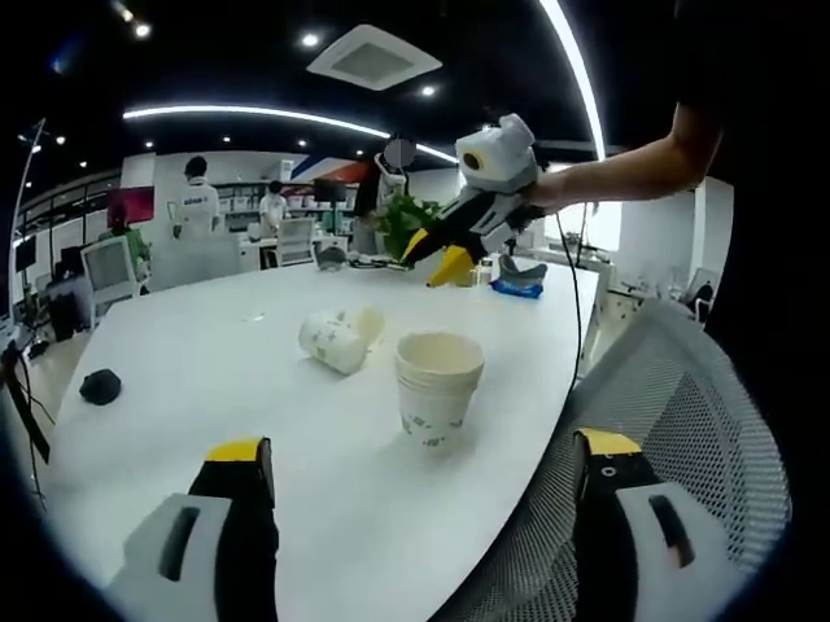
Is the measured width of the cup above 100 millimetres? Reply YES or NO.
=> NO
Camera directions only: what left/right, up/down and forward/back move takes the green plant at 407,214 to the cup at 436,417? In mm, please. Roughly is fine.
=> 55 millimetres right, then 395 millimetres down, then 636 millimetres back
